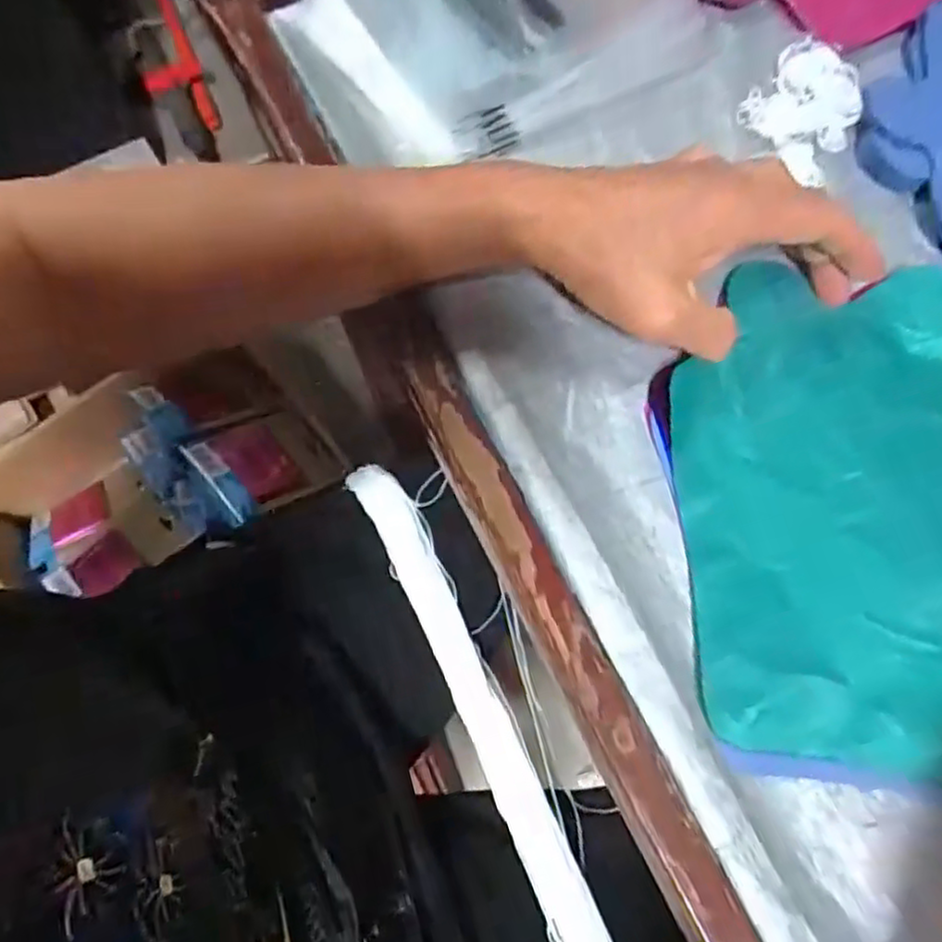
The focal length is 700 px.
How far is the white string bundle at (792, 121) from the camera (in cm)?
37.2
